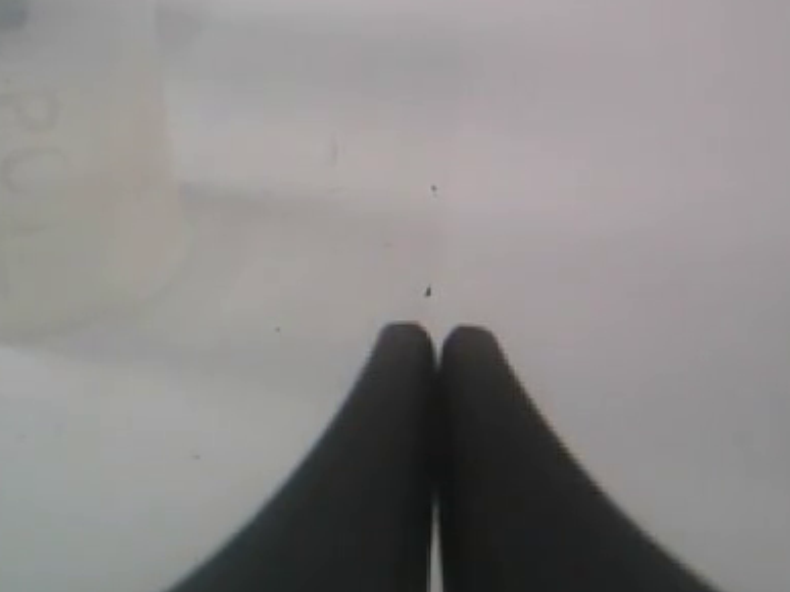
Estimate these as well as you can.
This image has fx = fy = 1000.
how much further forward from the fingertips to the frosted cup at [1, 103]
~153 millimetres.
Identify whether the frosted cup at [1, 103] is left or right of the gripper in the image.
Left.
